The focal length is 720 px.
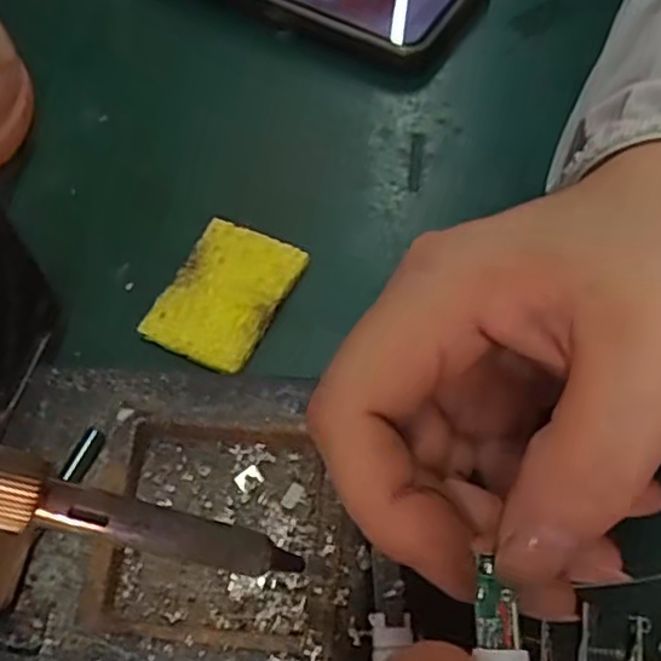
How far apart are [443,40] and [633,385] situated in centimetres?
23.1

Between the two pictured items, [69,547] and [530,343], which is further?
[69,547]

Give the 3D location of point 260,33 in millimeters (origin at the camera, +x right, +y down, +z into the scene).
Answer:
(-33, -135, 333)

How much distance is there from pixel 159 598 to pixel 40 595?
35 mm

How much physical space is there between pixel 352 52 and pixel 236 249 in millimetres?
112

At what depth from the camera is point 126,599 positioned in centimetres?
20.8

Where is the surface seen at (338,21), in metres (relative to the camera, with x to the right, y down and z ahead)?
(0.002, -0.132, 0.318)

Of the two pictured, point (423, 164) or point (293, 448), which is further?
point (423, 164)

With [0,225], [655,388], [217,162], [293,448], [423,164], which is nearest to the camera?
[655,388]

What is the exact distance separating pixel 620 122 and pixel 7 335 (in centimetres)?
18.9

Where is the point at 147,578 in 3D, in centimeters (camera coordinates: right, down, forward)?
(-5.6, 7.6, 21.3)

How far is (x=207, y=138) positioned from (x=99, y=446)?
174 millimetres

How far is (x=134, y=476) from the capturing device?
0.726ft

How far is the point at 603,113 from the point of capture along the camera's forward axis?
211 millimetres

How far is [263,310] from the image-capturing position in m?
0.257

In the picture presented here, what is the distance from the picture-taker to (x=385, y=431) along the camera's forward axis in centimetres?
14.5

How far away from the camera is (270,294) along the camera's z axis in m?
0.260

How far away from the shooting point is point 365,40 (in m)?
0.316

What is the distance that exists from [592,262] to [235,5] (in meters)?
0.245

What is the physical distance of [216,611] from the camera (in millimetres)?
208

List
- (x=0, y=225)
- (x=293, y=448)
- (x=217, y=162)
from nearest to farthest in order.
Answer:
(x=0, y=225) < (x=293, y=448) < (x=217, y=162)

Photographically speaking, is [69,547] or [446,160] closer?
[69,547]

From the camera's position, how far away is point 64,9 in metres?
0.356
